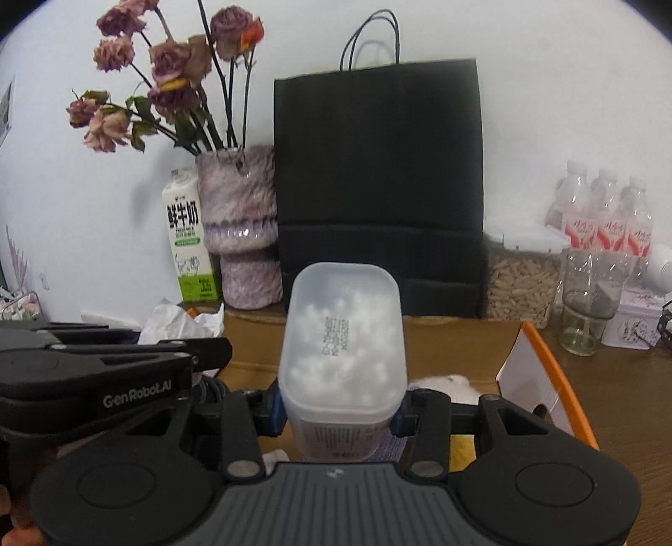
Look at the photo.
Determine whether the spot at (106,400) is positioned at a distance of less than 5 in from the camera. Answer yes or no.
Yes
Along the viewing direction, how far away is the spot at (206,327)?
7.0 in
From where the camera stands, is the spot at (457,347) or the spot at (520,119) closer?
The spot at (457,347)
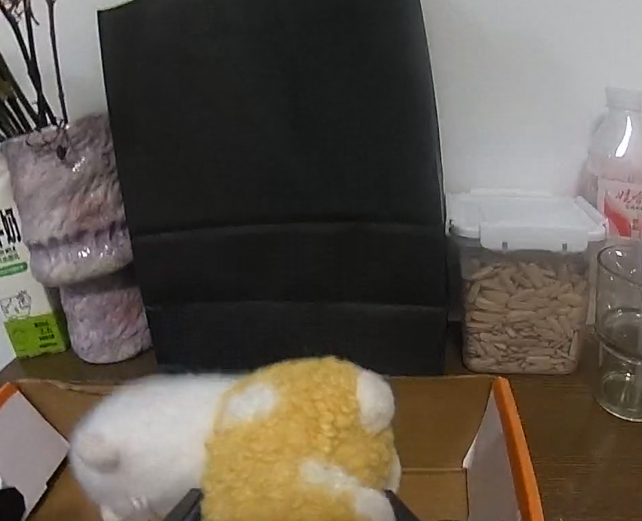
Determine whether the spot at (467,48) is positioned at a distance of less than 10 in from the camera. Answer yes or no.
No
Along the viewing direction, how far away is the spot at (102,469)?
5.3 in
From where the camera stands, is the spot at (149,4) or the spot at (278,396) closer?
The spot at (278,396)
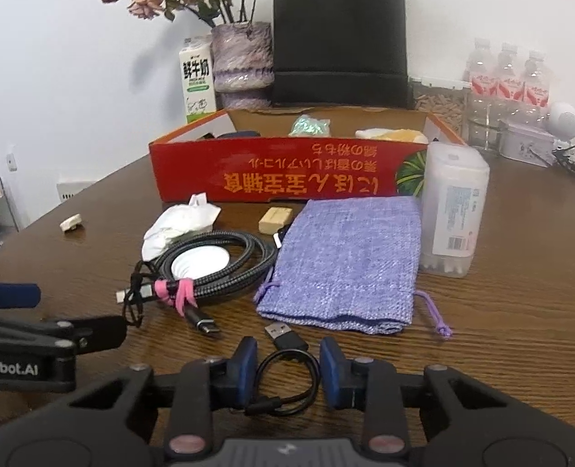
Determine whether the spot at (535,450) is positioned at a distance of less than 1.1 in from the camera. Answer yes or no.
No
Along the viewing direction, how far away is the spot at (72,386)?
3.9 in
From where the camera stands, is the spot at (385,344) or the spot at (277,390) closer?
The spot at (277,390)
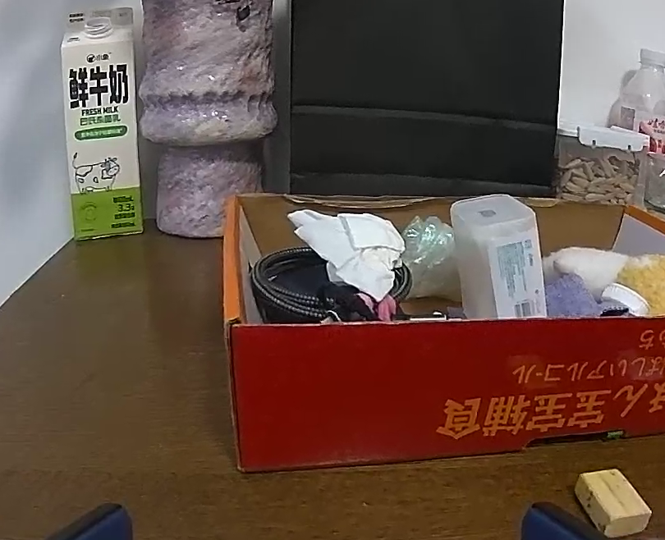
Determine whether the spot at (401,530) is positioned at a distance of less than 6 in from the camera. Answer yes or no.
No
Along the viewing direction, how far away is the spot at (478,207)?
14.3 in
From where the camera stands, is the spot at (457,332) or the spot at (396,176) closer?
The spot at (457,332)
